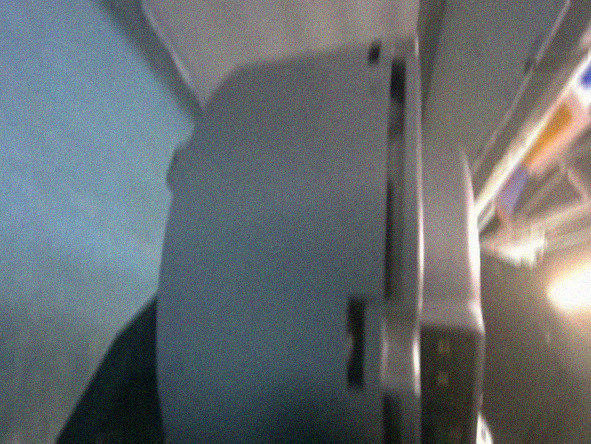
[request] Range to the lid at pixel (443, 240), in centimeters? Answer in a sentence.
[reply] Looking through the camera, the lid at pixel (443, 240) is about 5.9 centimeters away.
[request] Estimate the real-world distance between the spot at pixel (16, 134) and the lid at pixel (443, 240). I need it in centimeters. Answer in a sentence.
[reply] Taking depth into account, the spot at pixel (16, 134) and the lid at pixel (443, 240) are 19.4 centimeters apart.
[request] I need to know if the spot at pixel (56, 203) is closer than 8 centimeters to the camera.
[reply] No.
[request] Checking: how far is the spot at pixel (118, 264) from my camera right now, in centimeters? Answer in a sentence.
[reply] The spot at pixel (118, 264) appears at a camera distance of 20.4 centimeters.
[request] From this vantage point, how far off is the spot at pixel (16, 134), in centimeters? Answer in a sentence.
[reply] From where the picture was taken, the spot at pixel (16, 134) is about 16.8 centimeters away.
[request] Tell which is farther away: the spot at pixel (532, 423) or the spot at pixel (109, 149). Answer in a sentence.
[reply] As for the spot at pixel (532, 423) and the spot at pixel (109, 149), the farther away is the spot at pixel (109, 149).
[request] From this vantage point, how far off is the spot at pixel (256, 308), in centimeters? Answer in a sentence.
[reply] Along the camera's viewing axis, the spot at pixel (256, 308) is 5.5 centimeters out.
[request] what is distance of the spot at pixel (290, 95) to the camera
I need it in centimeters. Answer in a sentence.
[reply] The distance from the camera to the spot at pixel (290, 95) is 6.4 centimeters.
